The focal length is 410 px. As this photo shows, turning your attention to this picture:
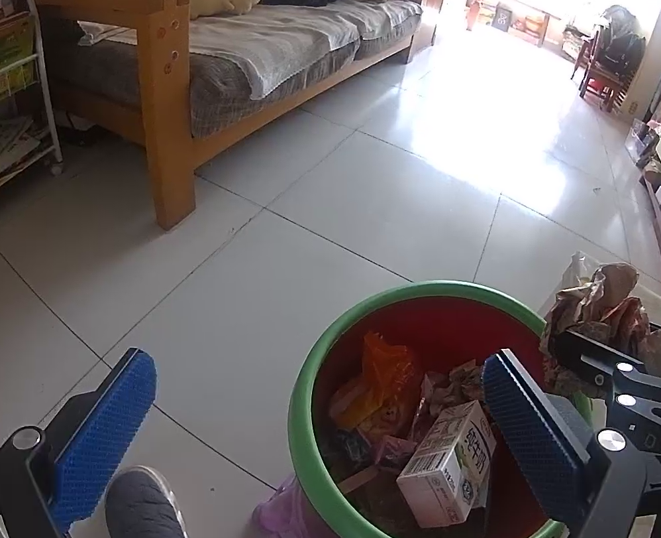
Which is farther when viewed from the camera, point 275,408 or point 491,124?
point 491,124

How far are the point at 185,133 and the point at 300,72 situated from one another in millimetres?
436

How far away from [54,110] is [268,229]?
0.90 meters

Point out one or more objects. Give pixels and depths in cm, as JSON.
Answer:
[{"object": "milk carton", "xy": [448, 465], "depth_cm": 25.2}, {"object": "orange bag", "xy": [371, 379], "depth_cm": 36.1}, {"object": "wooden sofa", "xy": [213, 60], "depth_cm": 83.7}]

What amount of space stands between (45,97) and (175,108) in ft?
1.68

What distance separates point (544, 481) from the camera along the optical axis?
78mm

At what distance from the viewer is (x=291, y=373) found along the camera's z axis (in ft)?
2.59

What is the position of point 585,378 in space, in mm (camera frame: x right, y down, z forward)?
(115, 51, 154)

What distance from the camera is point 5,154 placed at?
2.926 ft

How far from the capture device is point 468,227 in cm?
119.8

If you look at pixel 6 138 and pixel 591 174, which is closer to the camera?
pixel 6 138

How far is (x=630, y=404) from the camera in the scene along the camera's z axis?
0.344 feet

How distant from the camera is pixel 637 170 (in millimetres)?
1867

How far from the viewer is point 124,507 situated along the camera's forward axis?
0.48 m

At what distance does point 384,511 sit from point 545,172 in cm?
165.7

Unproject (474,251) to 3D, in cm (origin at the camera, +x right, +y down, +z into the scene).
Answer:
(41.5, -4.6, 112.4)

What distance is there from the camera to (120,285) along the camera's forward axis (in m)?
0.84
